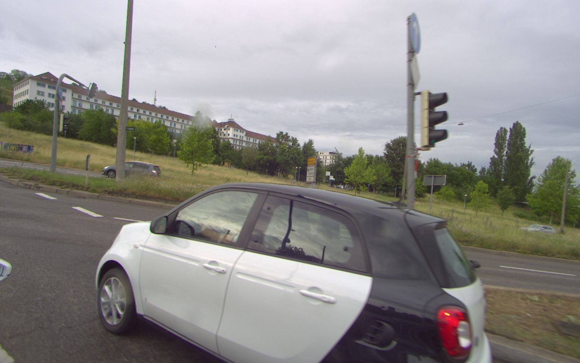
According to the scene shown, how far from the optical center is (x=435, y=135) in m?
4.42

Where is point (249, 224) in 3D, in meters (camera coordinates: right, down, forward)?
(-0.52, 0.41, 3.67)

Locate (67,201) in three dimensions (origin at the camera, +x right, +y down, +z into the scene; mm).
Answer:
(-7389, 389, 9835)

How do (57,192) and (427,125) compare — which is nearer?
(427,125)

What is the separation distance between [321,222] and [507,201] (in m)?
82.4

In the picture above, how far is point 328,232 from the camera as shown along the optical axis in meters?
3.21

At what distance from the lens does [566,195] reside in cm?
4395

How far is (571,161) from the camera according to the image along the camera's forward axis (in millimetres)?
47550

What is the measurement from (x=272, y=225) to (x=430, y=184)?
60.6 ft

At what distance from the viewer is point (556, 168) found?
156ft

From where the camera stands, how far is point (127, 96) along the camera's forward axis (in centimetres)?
1566

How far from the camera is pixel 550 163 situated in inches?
1935

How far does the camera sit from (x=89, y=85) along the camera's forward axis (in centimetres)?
2093

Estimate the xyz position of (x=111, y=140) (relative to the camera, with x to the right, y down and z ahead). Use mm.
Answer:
(-48086, -12634, 79919)

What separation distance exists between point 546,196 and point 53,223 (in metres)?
65.3

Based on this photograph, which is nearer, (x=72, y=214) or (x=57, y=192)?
(x=72, y=214)

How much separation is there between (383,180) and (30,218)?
60757 millimetres

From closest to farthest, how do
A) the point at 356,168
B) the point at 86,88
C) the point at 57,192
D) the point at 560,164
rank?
1. the point at 57,192
2. the point at 86,88
3. the point at 356,168
4. the point at 560,164

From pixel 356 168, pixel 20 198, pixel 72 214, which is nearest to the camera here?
pixel 72 214

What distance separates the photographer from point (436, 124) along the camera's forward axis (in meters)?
4.58

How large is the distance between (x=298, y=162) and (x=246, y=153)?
19804mm

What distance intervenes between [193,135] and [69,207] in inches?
1052

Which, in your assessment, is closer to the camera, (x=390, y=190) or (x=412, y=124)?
(x=412, y=124)
